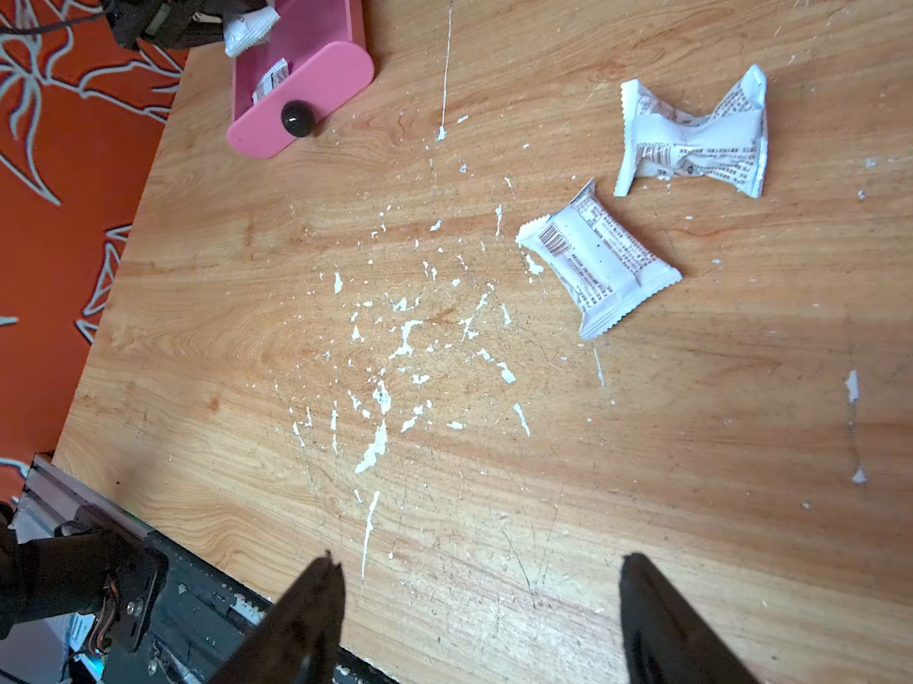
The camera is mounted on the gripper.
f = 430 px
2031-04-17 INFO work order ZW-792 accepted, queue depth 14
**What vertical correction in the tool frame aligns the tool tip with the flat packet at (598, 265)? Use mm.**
I'd say 19 millimetres up.

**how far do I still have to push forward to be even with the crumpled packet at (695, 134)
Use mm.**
162 millimetres more.

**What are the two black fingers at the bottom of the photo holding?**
Nothing; they are empty.

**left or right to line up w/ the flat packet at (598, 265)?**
Right, as far as I can tell.

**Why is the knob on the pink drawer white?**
It isn't white; the knob is black.

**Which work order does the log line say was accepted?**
The log line says work order ZW-792 was accepted.

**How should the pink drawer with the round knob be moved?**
Pull or push it gently by its knob.

